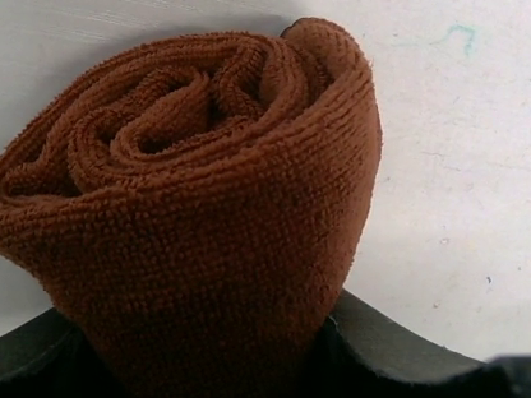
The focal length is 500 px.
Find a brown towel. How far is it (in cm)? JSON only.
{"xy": [184, 199], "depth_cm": 7.5}
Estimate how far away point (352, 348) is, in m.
0.08
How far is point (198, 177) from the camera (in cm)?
7.5
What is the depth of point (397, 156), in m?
0.17
